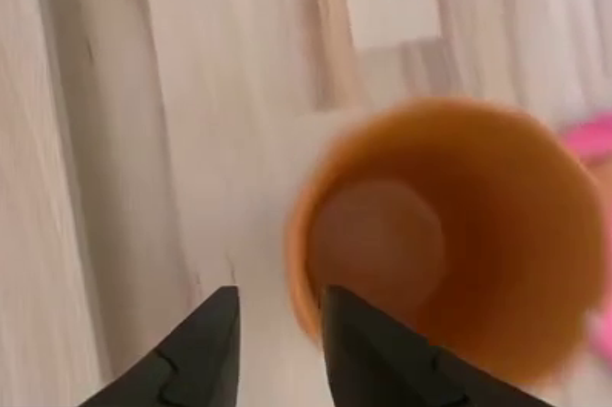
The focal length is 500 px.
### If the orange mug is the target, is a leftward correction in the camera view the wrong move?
Yes

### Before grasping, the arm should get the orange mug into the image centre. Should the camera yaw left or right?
Right

